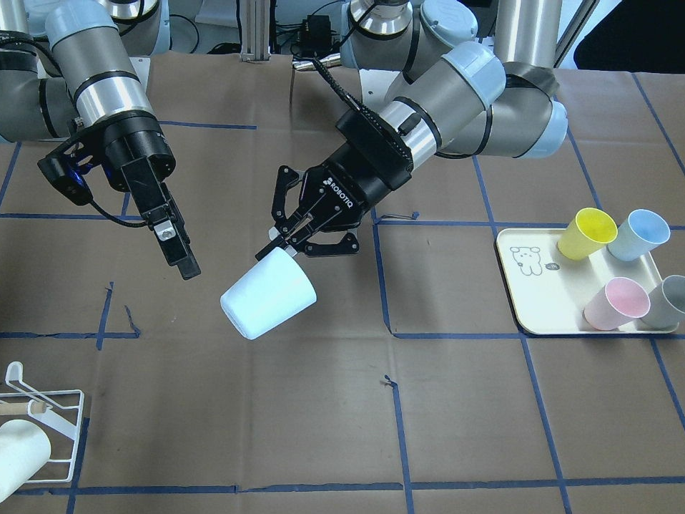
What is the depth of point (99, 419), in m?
0.77
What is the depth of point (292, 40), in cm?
227.0
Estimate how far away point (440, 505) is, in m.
0.74
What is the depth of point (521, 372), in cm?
83.8
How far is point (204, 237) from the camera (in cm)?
94.6
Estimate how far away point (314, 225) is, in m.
0.54
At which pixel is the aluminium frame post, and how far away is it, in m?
(254, 14), 1.092 m
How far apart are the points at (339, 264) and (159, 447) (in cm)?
43.8
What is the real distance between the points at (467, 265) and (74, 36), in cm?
74.2
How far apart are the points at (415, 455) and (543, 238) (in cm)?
50.4
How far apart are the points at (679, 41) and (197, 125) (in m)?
2.05
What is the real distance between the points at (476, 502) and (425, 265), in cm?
40.5
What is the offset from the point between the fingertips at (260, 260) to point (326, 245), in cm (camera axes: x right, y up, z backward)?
7.2, 1.7, 1.3
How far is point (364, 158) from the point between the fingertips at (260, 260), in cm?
15.7
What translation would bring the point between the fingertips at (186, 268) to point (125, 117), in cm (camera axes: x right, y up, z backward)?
-6.3, 16.0, 0.4
